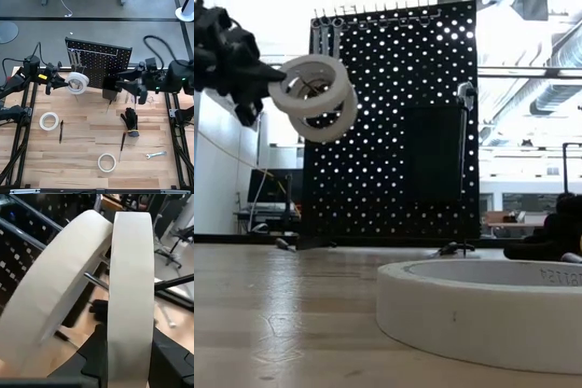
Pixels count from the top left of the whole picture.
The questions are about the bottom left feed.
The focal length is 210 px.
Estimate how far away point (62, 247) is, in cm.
10.1
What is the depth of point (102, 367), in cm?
6.8
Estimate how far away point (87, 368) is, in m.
0.063
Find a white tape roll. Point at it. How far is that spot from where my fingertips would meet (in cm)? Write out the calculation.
Where the fingertips would meet: at (129, 336), depth ~ 11.0 cm
White tape roll: at (132, 292), depth ~ 8.7 cm
Ahead = object depth - fingertip depth = 8.7 - 11.0 = -2.3 cm
Right of the fingertips ~ -0.1 cm
Down from the fingertips ~ -2.2 cm
Total distance = sqrt(ahead**2 + right**2 + down**2) = sqrt((-2.3)**2 + (-0.1)**2 + (-2.2)**2) = 3.2 cm
